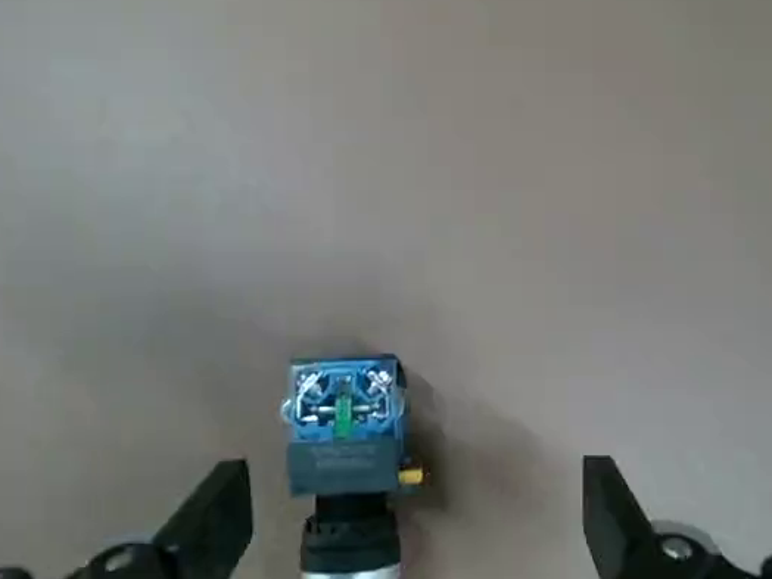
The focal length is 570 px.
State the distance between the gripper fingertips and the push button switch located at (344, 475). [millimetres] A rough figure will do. 21 mm
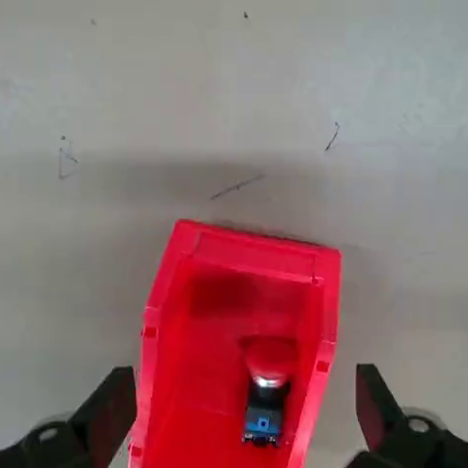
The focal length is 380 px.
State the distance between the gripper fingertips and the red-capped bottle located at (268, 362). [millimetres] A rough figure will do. 119 mm
